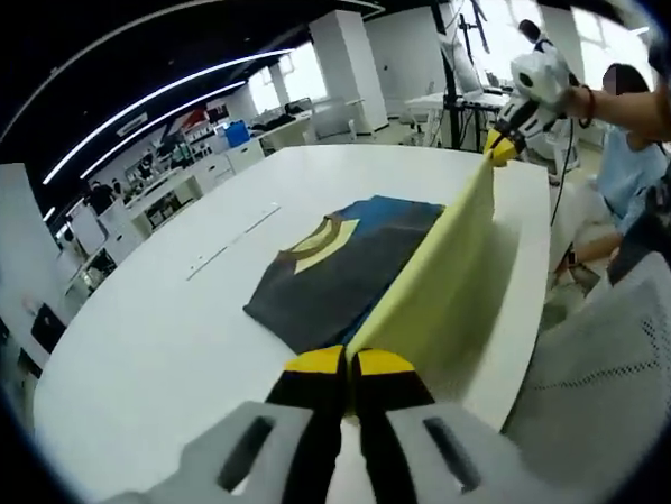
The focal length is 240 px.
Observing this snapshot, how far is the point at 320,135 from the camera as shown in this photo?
8.804ft

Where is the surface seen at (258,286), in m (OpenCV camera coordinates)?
(-0.122, 0.055, 0.360)

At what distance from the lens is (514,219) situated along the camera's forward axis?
1.027 feet

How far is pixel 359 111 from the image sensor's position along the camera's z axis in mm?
3488

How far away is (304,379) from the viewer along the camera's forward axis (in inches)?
3.36

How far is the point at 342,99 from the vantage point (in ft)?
8.243

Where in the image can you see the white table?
(145, 344)

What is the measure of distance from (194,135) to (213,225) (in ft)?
20.561

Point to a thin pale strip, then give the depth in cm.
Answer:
(232, 243), 50.5 cm

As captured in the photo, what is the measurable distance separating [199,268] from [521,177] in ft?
2.497

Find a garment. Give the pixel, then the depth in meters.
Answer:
(324, 282), 0.323 meters

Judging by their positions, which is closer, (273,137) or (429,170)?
(429,170)

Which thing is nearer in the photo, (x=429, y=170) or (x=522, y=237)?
(x=522, y=237)

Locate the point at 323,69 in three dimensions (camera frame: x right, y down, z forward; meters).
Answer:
(-0.283, -3.628, 3.678)

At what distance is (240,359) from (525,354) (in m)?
0.331

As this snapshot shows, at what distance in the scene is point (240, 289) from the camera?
0.372 metres

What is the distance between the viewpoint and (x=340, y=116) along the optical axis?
8.347ft

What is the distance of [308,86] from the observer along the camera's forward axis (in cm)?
484.6

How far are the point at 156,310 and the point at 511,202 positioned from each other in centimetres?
75.0

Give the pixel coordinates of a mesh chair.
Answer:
(605, 355)

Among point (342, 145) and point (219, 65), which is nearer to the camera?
point (342, 145)
